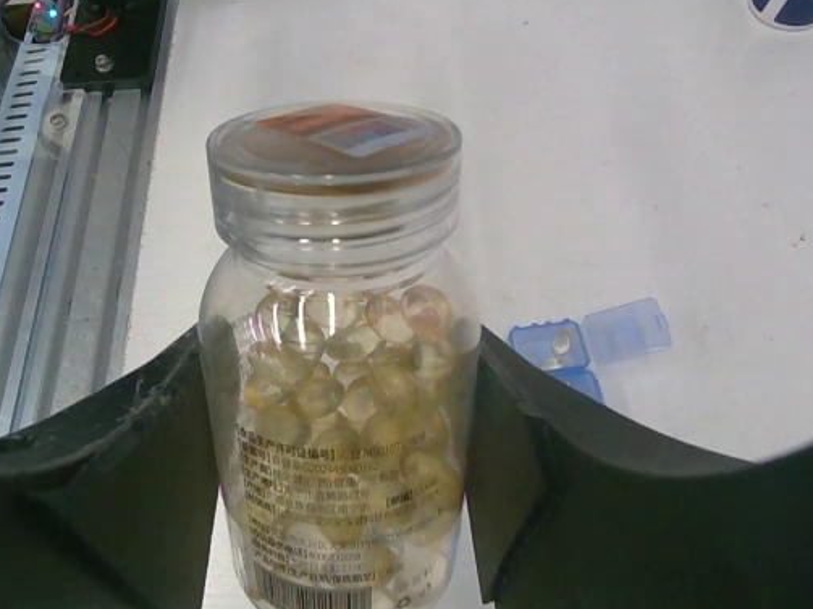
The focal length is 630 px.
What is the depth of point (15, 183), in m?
0.44
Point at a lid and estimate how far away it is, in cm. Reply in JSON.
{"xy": [324, 186], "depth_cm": 8.3}
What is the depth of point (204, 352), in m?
0.11
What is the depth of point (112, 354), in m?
0.37
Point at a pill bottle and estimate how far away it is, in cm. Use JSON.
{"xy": [338, 327], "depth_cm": 9.2}
